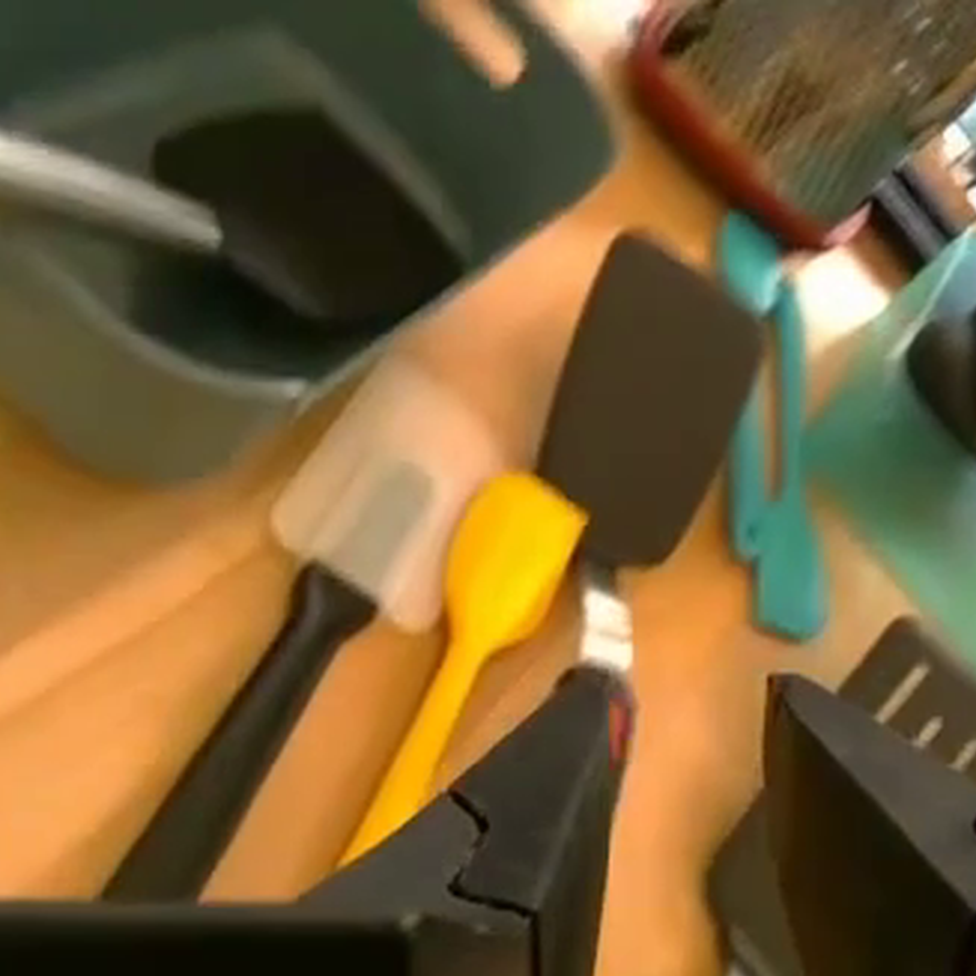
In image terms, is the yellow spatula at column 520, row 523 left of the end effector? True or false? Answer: True.
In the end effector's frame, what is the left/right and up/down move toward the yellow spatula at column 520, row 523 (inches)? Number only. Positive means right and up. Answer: -1.4, -1.8
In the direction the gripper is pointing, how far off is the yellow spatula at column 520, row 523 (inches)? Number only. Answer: 8.2
